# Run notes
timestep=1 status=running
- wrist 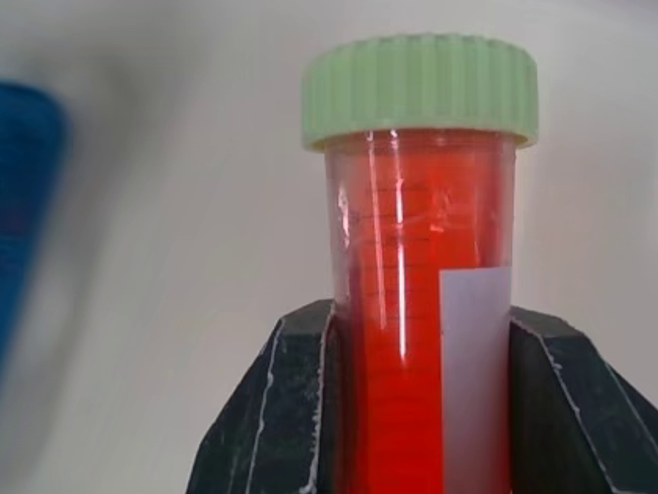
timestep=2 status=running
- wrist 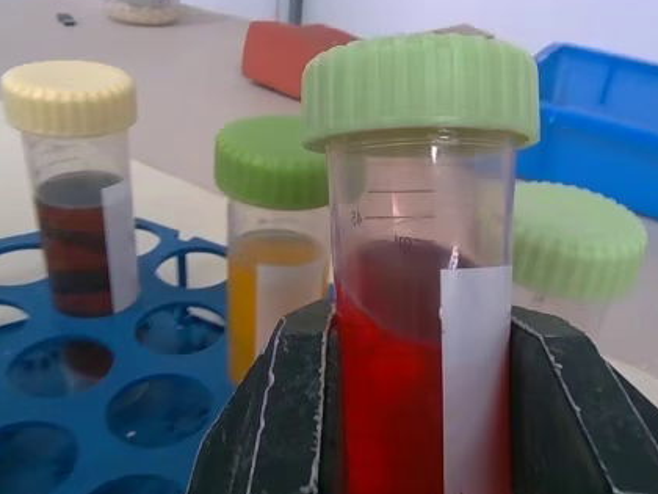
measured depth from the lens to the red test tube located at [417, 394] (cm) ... 8
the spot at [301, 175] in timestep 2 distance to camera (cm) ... 14
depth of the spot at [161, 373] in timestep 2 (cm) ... 17
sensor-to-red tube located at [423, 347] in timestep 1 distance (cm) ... 8
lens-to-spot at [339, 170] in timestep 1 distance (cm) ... 9
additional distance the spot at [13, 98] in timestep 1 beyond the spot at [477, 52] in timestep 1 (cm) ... 10
